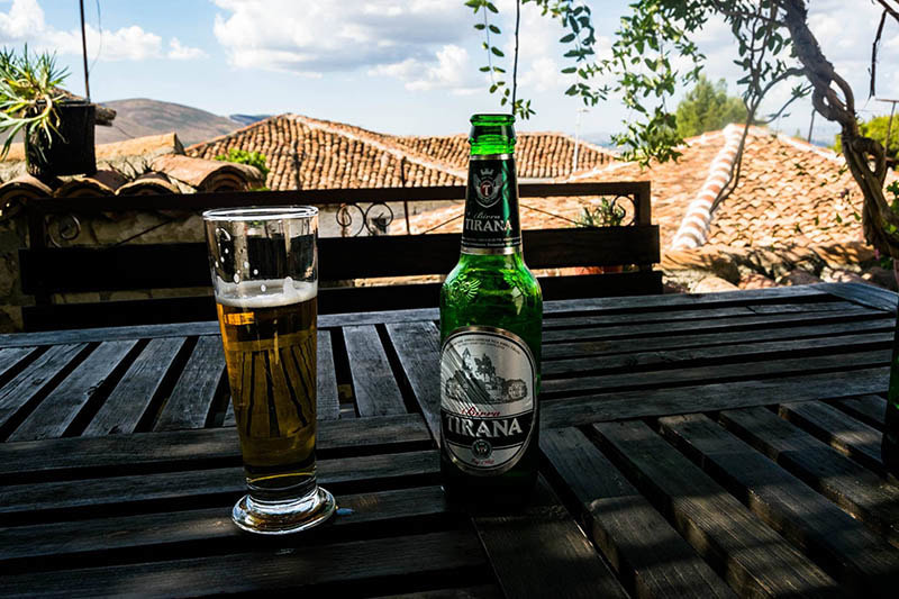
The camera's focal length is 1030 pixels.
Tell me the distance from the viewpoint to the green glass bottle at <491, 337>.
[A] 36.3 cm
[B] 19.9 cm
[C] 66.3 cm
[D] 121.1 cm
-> C
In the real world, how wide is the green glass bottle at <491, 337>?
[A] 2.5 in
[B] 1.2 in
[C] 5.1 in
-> A
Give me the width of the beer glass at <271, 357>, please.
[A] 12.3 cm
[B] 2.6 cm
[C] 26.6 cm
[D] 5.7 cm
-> D
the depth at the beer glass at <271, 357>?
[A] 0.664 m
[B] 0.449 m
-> A
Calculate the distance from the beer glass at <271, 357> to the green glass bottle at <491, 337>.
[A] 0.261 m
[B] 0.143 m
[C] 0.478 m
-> B
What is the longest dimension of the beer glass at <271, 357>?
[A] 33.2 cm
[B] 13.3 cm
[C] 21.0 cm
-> C
